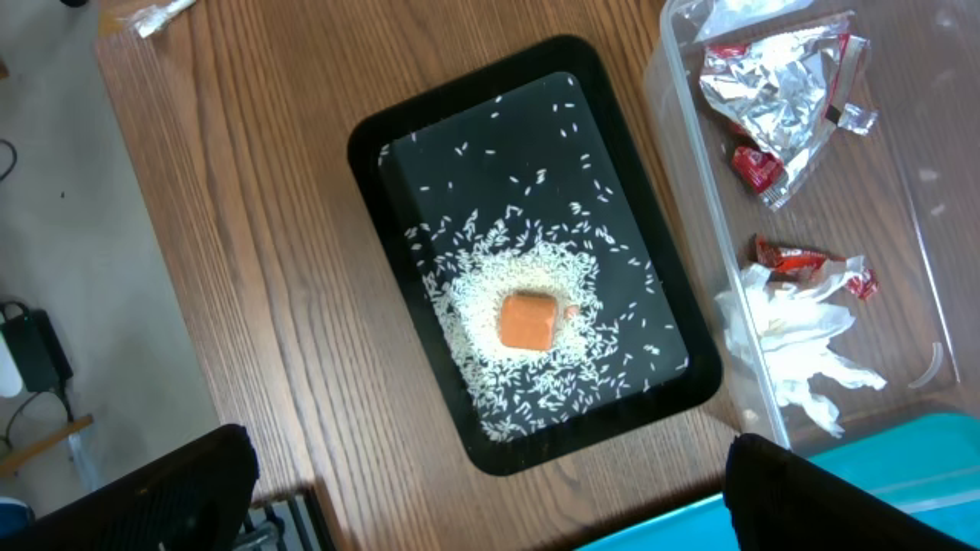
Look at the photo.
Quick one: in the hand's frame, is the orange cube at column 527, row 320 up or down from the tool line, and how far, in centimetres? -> down: 11.3 centimetres
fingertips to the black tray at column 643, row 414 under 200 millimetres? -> no
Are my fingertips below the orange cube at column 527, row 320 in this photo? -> yes
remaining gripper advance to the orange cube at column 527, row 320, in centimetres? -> approximately 23.5 centimetres
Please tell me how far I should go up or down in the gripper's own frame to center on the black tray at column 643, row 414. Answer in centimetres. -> down: 18.4 centimetres
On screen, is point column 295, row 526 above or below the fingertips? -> below
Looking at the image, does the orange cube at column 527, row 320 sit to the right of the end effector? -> yes
